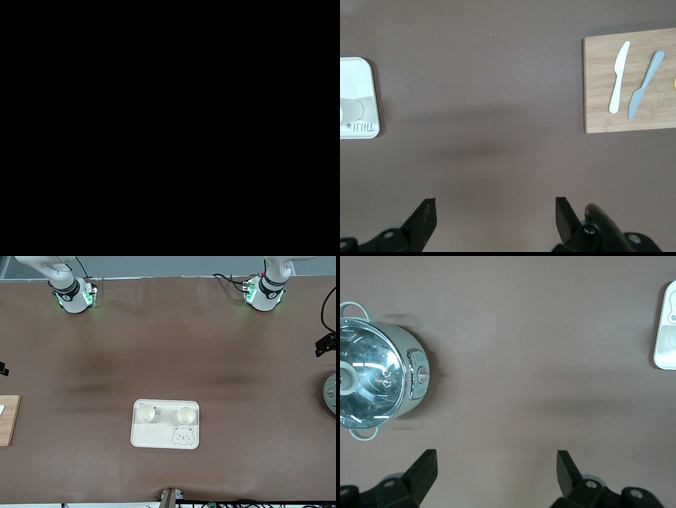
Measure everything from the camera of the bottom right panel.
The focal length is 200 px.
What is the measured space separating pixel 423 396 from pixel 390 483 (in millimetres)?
450

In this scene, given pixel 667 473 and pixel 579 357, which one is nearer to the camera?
pixel 579 357

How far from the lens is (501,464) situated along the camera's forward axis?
23.62 inches

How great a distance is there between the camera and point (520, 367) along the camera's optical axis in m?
0.552

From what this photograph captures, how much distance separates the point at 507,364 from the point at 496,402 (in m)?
0.111

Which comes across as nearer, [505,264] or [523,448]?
[505,264]

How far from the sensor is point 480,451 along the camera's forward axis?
0.596 metres

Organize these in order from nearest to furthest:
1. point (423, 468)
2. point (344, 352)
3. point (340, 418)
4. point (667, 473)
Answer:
point (423, 468) → point (340, 418) → point (344, 352) → point (667, 473)

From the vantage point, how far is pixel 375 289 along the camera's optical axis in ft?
1.752

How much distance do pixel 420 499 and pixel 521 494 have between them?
565mm

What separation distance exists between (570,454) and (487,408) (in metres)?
0.275

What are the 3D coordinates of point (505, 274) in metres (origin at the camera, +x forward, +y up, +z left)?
(0.515, 0.281, 0.012)

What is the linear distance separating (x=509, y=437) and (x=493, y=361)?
0.717 ft

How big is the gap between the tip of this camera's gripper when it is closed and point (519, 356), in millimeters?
408

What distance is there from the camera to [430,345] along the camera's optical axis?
0.552 metres

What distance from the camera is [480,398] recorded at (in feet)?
1.871

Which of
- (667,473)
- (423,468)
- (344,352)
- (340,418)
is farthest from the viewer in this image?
(667,473)

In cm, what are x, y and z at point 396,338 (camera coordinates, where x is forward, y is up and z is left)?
(44.0, 9.9, 24.8)

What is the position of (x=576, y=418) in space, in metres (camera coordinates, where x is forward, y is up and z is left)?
(0.568, -0.096, -0.188)

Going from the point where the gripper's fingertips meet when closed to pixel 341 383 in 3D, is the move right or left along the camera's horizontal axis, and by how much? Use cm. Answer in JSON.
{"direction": "left", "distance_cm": 31.5}

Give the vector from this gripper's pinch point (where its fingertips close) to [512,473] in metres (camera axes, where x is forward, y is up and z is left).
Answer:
(0.439, -0.202, -0.019)

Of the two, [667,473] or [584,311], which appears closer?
[584,311]

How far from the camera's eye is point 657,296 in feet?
1.669

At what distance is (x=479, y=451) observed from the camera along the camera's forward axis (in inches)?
23.47

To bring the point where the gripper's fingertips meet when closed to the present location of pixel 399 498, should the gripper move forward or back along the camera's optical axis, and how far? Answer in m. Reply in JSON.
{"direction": "back", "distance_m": 0.067}

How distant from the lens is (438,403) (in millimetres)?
578

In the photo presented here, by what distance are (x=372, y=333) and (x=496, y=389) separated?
31.9cm
